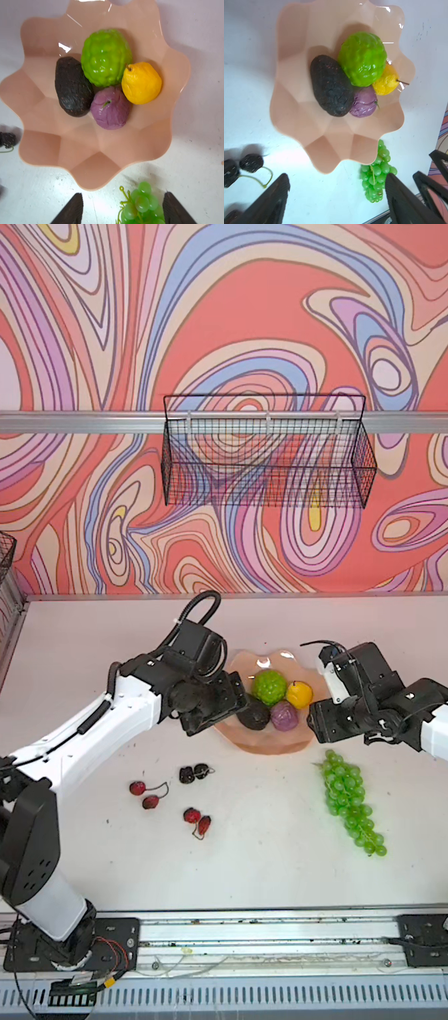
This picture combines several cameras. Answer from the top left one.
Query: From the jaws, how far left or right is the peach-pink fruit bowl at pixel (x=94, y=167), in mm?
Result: 38 millimeters left to line up with the peach-pink fruit bowl at pixel (x=94, y=167).
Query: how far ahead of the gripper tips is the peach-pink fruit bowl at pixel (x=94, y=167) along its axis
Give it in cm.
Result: 7.7 centimeters ahead.
